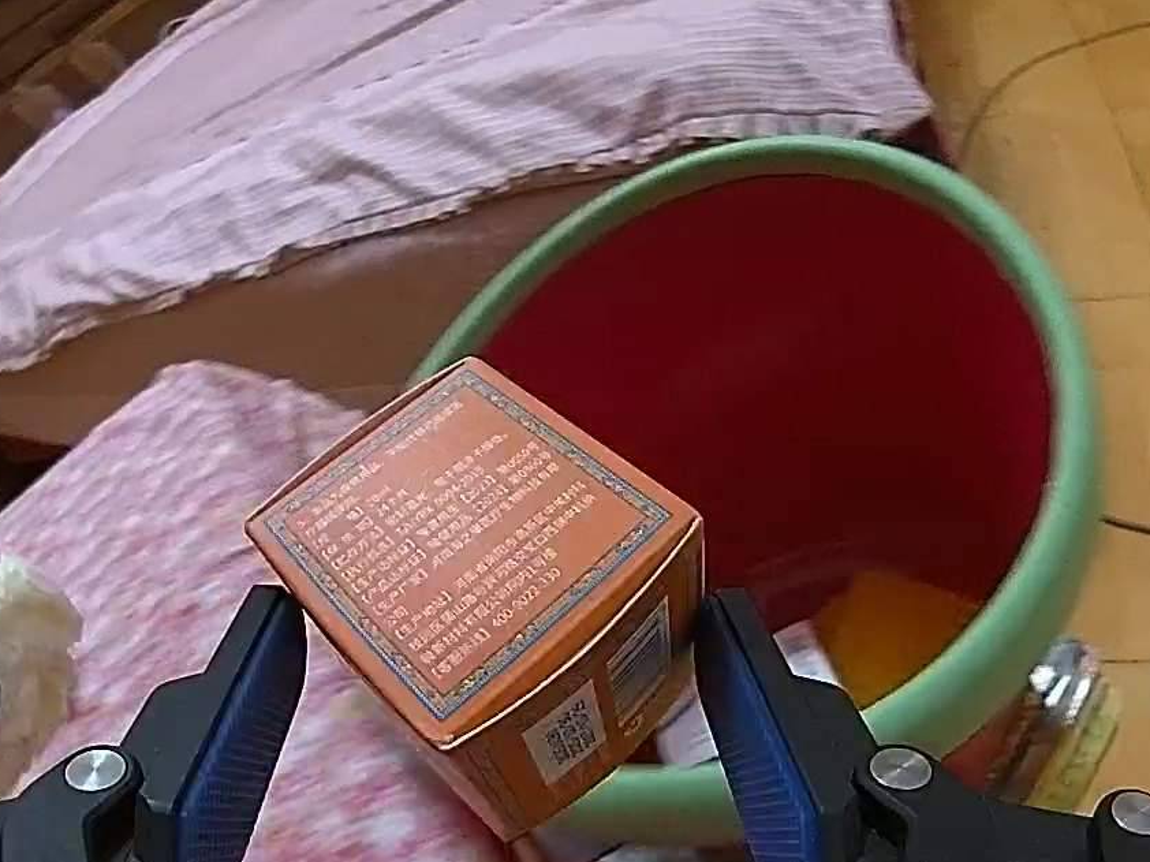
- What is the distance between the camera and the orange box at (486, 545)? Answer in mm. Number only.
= 105
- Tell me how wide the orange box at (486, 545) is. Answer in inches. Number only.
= 2.3
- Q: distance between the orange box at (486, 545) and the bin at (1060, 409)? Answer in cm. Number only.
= 16.7
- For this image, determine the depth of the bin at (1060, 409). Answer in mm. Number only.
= 185
